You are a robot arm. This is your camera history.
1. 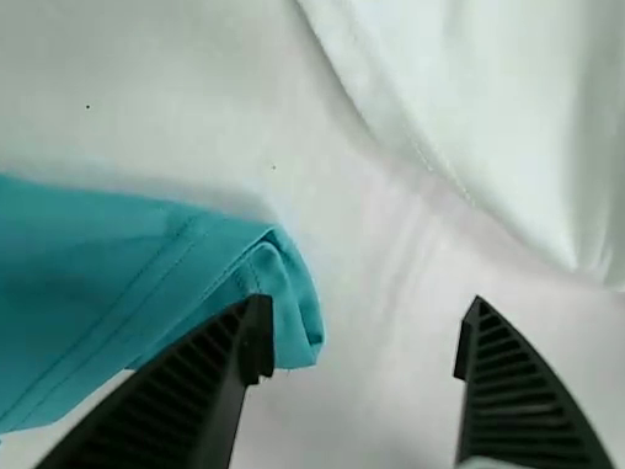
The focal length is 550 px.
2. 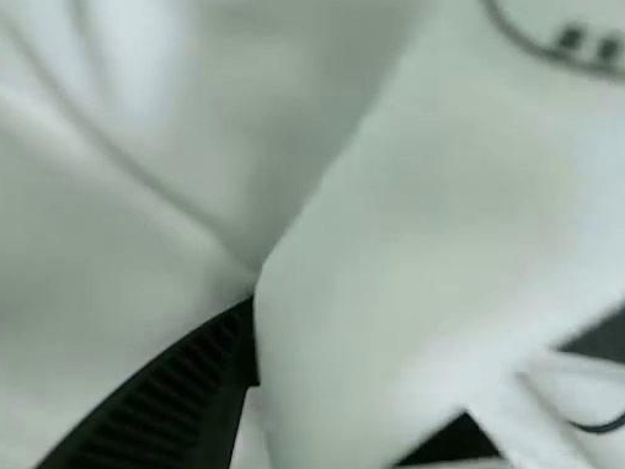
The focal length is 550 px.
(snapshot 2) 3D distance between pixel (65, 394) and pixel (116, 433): 5.0cm.
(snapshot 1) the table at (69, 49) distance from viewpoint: 17.4cm.
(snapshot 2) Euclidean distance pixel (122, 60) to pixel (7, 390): 8.2cm.
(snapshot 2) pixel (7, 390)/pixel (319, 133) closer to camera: Pixel (319, 133).
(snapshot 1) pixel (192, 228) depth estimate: 19.1cm.
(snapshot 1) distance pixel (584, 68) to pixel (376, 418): 15.3cm.
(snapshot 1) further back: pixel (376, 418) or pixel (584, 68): Pixel (376, 418).
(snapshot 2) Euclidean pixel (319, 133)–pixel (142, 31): 3.6cm.
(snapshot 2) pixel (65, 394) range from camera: 12.9cm.
